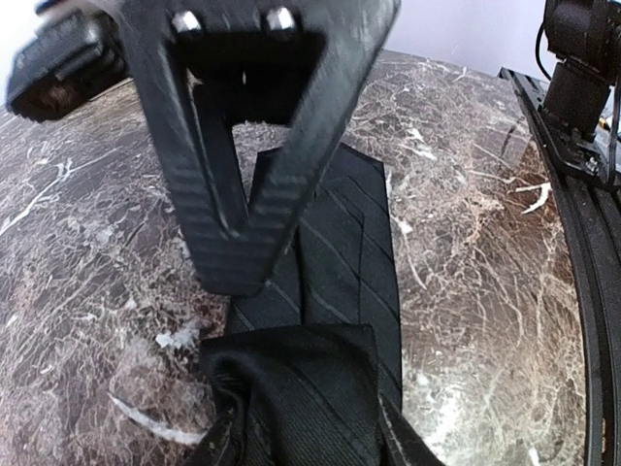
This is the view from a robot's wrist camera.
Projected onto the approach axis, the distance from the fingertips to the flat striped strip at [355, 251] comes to 6.6 centimetres.
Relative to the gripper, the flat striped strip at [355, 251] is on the right.
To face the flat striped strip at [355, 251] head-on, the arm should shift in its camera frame up.
